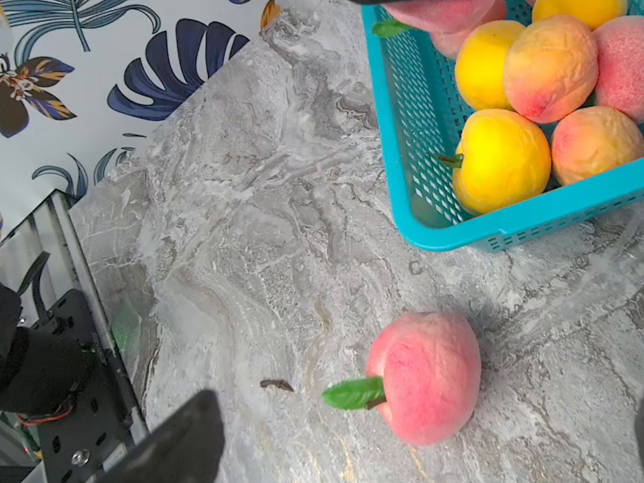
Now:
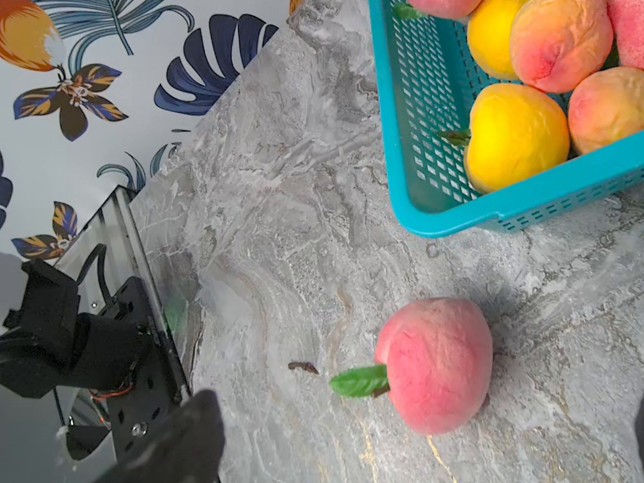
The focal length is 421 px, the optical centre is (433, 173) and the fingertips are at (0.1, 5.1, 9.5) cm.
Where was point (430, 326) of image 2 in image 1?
[427, 338]
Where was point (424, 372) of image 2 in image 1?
[424, 382]
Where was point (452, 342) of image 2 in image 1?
[449, 353]
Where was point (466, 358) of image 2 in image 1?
[461, 369]
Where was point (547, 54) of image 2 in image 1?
[541, 86]
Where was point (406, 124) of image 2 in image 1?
[403, 142]
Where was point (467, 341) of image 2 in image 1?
[461, 352]
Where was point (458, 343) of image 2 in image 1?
[455, 354]
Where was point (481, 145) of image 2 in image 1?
[474, 168]
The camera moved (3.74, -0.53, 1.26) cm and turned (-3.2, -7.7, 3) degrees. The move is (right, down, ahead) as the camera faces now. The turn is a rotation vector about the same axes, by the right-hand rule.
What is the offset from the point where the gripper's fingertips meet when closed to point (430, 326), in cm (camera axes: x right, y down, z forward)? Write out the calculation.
Match in image 1: (427, 338)
Lens distortion: small
Corrected for the turn = (427, 338) rotated by (3.2, 7.7, -3) degrees = (491, 311)
Shift in x = 491 − 430 = 61 px
Pixels from centre = 491 − 433 = 58 px
Depth = (focal length × move right − pixels from centre × move ahead) ÷ shift = (421 × 3.74 − 58 × 1.26) ÷ 61 = (1574.54 − 73.08) ÷ 61 = 1501.46 ÷ 61 = 24.6 cm
Right of the camera ≈ -0.2 cm
Down from the camera ≈ 8.3 cm
Offset = (right, down, depth) − fingertips = (-0.2, 8.3, 24.6) − (0.1, 5.1, 9.5) = (-0.3, 3.2, 15.1) cm
Would the fingertips close on that exact spot? no
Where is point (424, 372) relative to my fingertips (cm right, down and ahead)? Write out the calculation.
Match in image 1: (424, 382)
Lens distortion: small
Corrected for the turn = (424, 382) rotated by (3.2, 7.7, -3) degrees = (490, 354)
Shift in x = 490 − 424 = 66 px
Pixels from centre = 490 − 433 = 57 px
Depth = (focal length × move right − pixels from centre × move ahead) ÷ shift = (421 × 3.74 − 57 × 1.26) ÷ 66 = (1574.54 − 71.82) ÷ 66 = 1502.72 ÷ 66 = 22.8 cm
Right of the camera ≈ -0.5 cm
Down from the camera ≈ 10.0 cm
Offset = (right, down, depth) − fingertips = (-0.5, 10.0, 22.8) − (0.1, 5.1, 9.5) = (-0.6, 4.9, 13.3) cm
Would the fingertips close on that exact spot? no
